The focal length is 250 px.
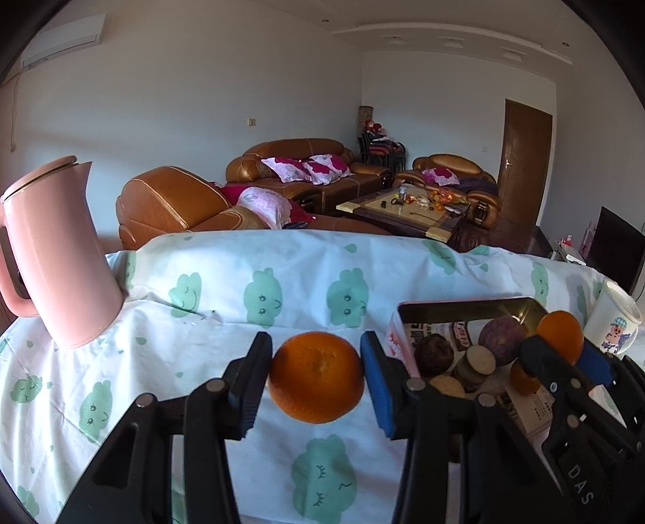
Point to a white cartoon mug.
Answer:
[615, 325]

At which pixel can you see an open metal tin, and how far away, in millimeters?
(464,308), 221 millimeters

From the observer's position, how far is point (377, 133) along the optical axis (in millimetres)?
3505

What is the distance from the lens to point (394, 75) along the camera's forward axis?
311.9cm

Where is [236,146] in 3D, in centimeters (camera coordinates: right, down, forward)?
(-85.8, -140.0, 230.8)

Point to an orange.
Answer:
(317, 377)

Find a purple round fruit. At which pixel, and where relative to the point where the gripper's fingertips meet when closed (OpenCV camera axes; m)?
[502,337], offset (0.168, 0.021, 0.038)

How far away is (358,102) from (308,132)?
1.569 m

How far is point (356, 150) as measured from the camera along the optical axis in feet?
13.045

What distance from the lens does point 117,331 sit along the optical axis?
21.8 centimetres

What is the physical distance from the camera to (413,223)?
1408 mm

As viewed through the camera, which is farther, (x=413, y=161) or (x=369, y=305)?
(x=413, y=161)

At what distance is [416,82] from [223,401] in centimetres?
477.3

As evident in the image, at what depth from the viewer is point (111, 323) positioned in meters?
0.234

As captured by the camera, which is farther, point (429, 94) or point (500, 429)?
point (429, 94)

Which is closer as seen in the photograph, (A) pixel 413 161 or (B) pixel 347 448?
(B) pixel 347 448

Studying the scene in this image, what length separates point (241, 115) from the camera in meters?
2.189

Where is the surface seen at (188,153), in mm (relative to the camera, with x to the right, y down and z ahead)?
(-1218, -1170, 1923)

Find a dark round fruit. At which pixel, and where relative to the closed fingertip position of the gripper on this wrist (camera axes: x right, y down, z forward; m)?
(433, 354), offset (0.103, 0.033, 0.058)

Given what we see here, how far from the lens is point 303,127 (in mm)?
2931

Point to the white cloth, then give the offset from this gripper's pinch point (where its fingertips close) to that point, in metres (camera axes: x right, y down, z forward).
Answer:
(226, 290), offset (-0.100, -0.018, 0.135)

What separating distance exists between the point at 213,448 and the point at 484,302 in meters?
0.267

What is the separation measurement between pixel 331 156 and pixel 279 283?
299.7cm
